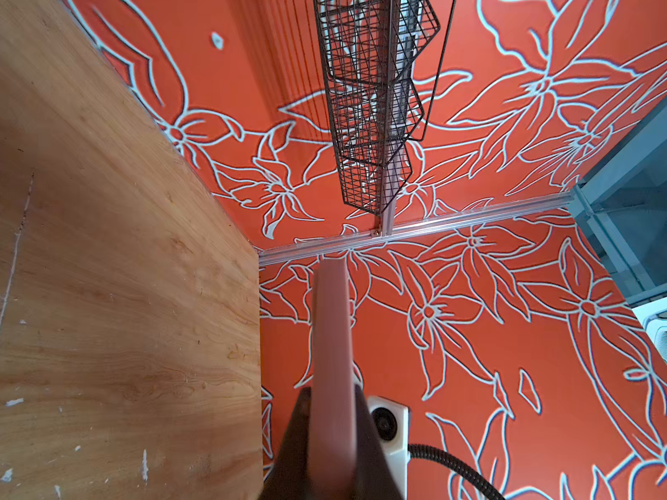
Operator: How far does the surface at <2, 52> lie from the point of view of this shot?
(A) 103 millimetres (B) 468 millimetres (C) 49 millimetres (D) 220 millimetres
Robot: (D) 220 millimetres
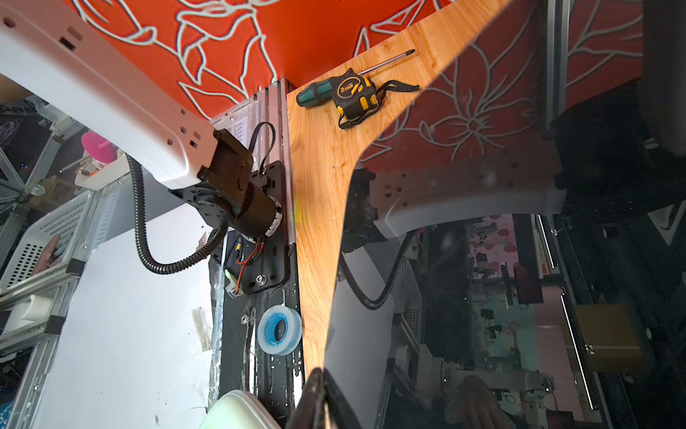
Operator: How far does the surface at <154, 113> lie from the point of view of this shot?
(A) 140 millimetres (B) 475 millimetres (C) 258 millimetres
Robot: (C) 258 millimetres
